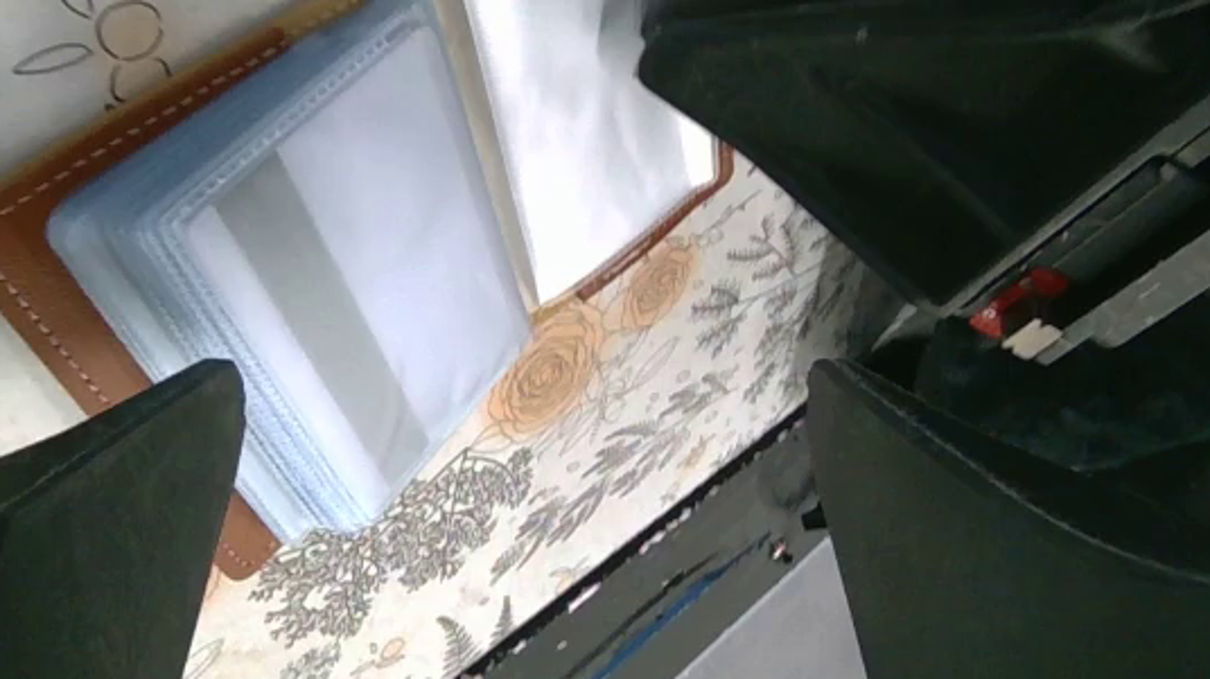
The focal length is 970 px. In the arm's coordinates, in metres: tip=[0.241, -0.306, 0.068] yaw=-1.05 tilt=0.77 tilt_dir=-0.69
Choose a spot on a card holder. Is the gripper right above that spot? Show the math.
Card holder: pixel (371, 168)
Where the gripper would land: (381, 255)
Error right in the image ≈ 0.001 m
Error up in the image ≈ 0.017 m
Image right, in the arm's axes = (cos(yaw), sin(yaw)) = (cos(-1.05), sin(-1.05)) = (0.498, -0.867)
Image up, in the arm's axes = (-sin(yaw), cos(yaw)) = (0.867, 0.498)
Move = error right × image right + error up × image up = 0.001 × (0.498, -0.867) + 0.017 × (0.867, 0.498) = (0.015, 0.008) m
New position = tip + move = (0.241, -0.306) + (0.015, 0.008) = (0.256, -0.298) m
Length of the move = √(0.015² + 0.008²) = 0.017 m
Lined up (within 0.02 m)? 0.017 < 0.02, so yes
